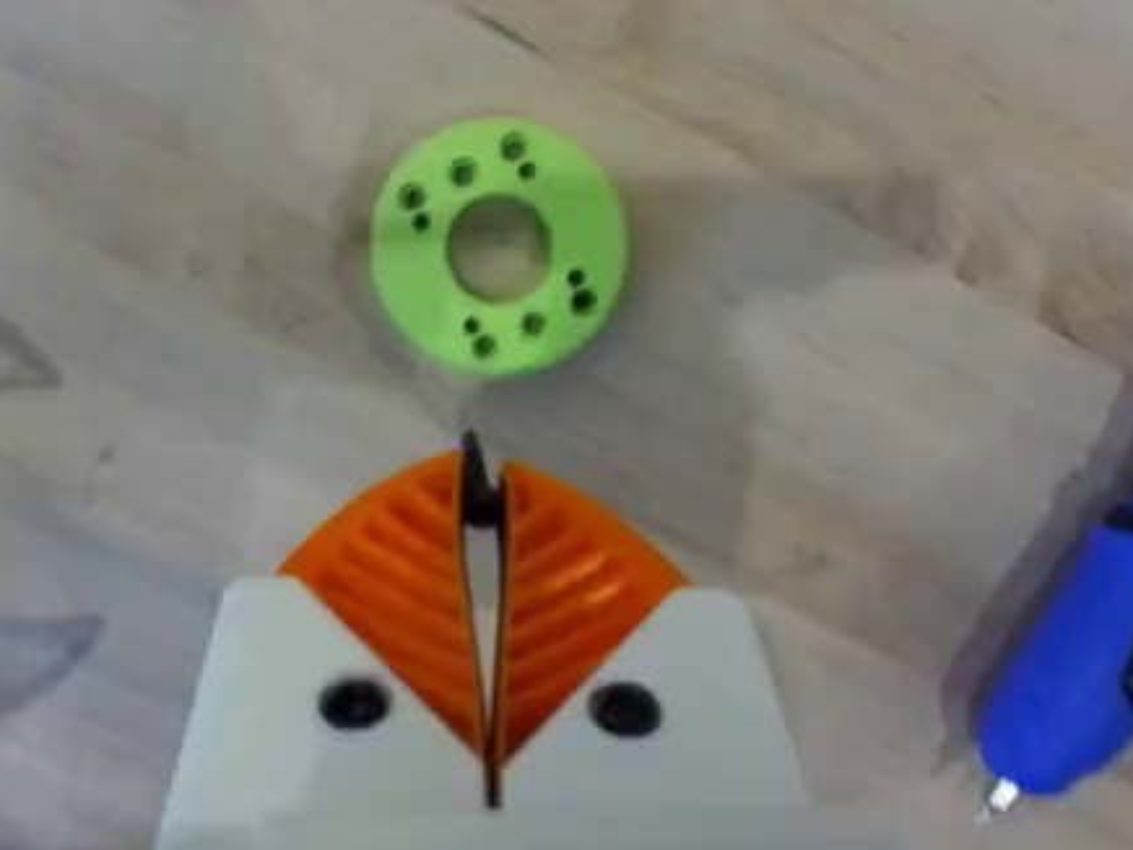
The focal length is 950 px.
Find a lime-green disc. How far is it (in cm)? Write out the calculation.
Location: (495, 157)
Edges: (500, 118), (500, 375)
Size in the image = 375 - 118 = 257 px
Actual size ≈ 8.6 cm
Distance from the camera = focal length × actual size / size in the image = 950 × 8.6 / 257 = 31.8 cm
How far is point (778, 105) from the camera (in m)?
0.329
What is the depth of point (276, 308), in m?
0.352
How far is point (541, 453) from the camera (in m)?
0.362
